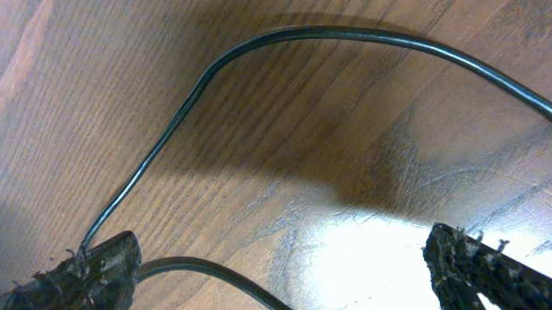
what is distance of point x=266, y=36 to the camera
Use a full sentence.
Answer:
The camera is separated from point x=266, y=36 by 131 millimetres.
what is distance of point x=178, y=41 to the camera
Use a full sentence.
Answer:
The camera is separated from point x=178, y=41 by 144 millimetres.
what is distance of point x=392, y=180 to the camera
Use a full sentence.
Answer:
The camera is separated from point x=392, y=180 by 124 millimetres.
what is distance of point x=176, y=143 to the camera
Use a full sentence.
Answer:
The camera is separated from point x=176, y=143 by 152 millimetres.
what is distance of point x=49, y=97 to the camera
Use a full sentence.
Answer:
The camera is separated from point x=49, y=97 by 173 millimetres.
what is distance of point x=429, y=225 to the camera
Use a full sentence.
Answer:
The camera is separated from point x=429, y=225 by 122 millimetres.
